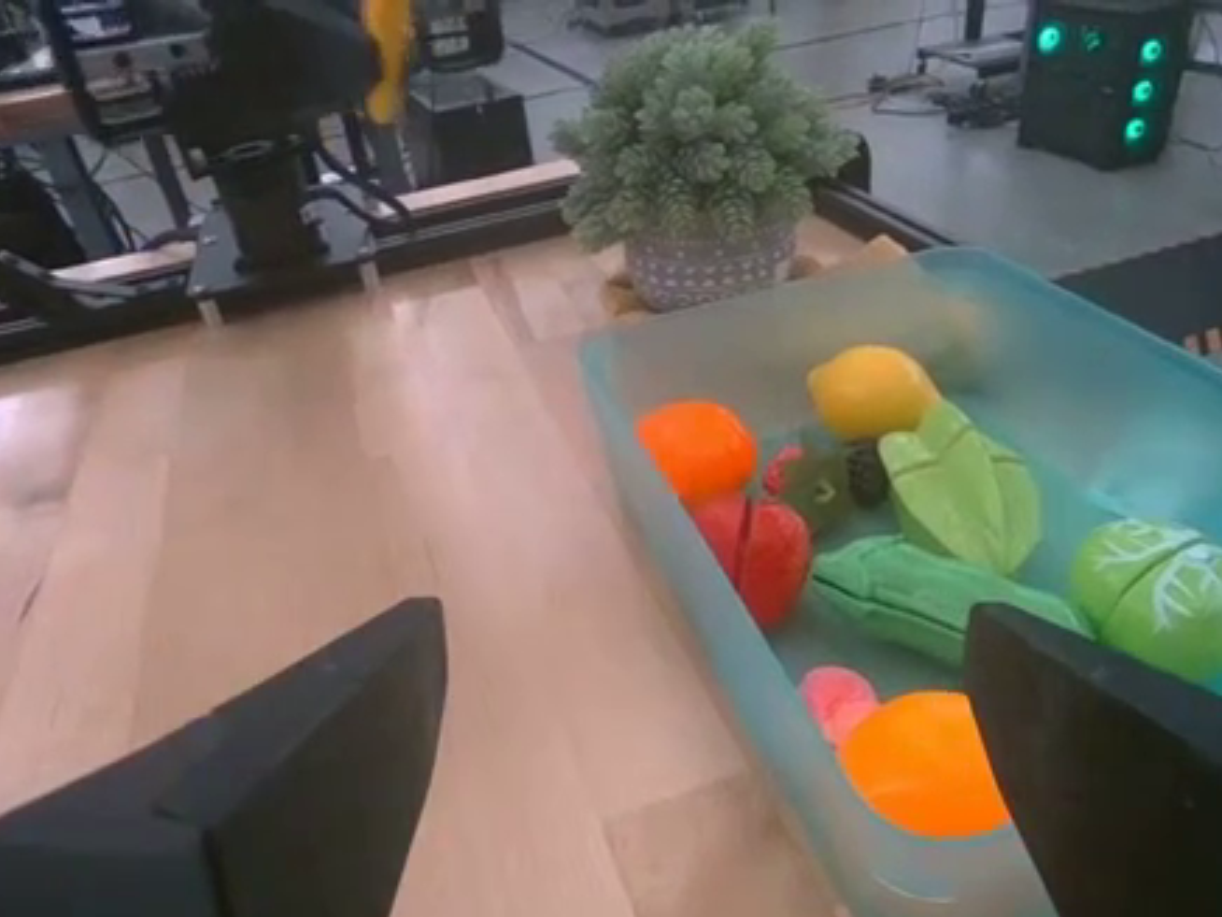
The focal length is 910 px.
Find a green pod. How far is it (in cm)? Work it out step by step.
Position in the image: (903, 590)
Edges: (931, 654), (965, 565)
Size in the image = sqrt((965 - 931)**2 + (654 - 565)**2) = 95 px
Actual size ~ 3.0 cm
Depth = focal length * actual size / size in the image = 910 * 3.0 / 95 = 28.7 cm
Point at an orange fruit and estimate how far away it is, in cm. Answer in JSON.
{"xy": [917, 769], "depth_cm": 21.3}
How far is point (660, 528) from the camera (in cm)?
32.0
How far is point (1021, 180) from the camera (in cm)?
332.0
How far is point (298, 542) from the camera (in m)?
0.396
